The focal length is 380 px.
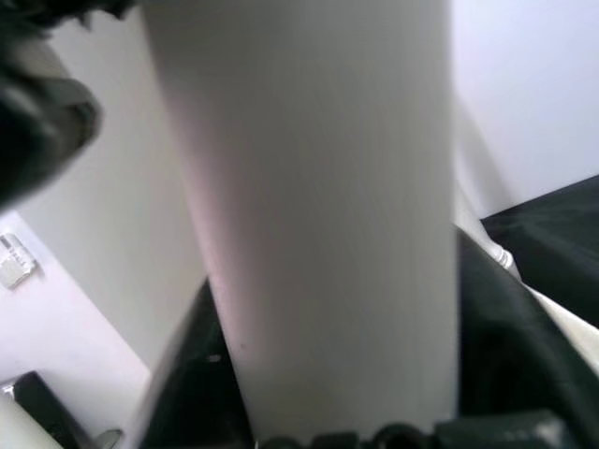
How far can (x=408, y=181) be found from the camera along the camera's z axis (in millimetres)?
61

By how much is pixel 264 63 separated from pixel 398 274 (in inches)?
1.56

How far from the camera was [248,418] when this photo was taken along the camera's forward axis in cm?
6.2

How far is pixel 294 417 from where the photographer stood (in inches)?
2.37

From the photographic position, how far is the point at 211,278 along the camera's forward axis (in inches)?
2.54

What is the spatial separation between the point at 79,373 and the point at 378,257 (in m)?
0.928

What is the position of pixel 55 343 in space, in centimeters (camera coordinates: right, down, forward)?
(-51.0, 25.2, 78.0)

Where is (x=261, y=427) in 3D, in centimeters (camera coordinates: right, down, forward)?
(-0.6, 3.4, 6.2)

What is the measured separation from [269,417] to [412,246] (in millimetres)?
37

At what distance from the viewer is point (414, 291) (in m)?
0.066

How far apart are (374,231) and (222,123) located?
0.029 meters

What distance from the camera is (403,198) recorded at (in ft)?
0.201

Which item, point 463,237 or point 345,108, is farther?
point 463,237

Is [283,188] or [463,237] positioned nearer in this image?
[283,188]

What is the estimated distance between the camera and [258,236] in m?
0.061

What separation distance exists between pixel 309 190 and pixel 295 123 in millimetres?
10

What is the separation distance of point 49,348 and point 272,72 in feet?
3.119

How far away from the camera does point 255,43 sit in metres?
0.051

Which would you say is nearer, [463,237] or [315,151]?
[315,151]

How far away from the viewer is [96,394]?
80.1cm

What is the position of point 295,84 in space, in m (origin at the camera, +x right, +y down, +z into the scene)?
(-0.001, -0.019, 0.053)
